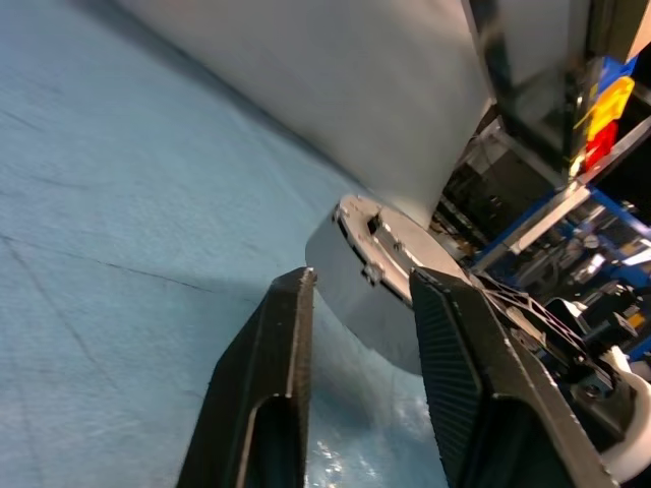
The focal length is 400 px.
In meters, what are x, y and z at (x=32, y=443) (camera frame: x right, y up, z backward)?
(-0.071, -0.048, -0.096)

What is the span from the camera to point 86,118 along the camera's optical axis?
24.1cm

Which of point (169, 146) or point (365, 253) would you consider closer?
point (365, 253)

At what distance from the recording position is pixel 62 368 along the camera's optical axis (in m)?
0.115

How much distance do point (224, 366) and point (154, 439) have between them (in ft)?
0.238

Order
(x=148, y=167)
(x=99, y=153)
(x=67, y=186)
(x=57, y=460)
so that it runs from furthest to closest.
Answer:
(x=148, y=167) > (x=99, y=153) > (x=67, y=186) > (x=57, y=460)

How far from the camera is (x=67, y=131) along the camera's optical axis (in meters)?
0.213

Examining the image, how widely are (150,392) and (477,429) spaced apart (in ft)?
0.355

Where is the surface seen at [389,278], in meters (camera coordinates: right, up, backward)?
(0.018, -0.009, -0.120)

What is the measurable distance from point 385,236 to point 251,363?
8.7cm

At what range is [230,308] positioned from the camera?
202mm

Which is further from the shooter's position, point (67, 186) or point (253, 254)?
point (253, 254)

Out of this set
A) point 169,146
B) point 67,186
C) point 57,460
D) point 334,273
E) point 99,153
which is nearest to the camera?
point 57,460

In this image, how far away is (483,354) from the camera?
0.212ft

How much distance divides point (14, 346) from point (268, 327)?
86 mm

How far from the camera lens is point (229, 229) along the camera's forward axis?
271 mm

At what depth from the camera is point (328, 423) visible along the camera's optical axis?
0.618 feet

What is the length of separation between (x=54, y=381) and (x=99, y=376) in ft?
0.042

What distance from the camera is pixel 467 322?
0.071 metres

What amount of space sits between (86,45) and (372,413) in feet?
1.211

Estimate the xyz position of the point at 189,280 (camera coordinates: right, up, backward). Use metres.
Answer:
(-0.066, -0.016, -0.194)

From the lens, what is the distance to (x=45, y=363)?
0.113 meters
